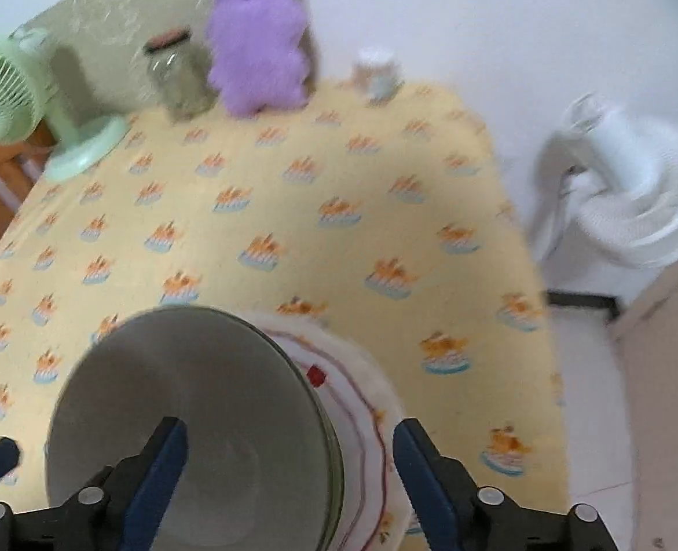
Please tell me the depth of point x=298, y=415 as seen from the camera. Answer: It's 11 cm away.
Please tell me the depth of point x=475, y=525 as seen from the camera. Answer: It's 6 cm away.
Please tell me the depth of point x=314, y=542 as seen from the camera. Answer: It's 8 cm away.
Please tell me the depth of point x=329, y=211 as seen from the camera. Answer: It's 35 cm away.
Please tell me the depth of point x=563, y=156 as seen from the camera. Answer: It's 61 cm away.
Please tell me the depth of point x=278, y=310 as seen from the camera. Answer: It's 28 cm away.
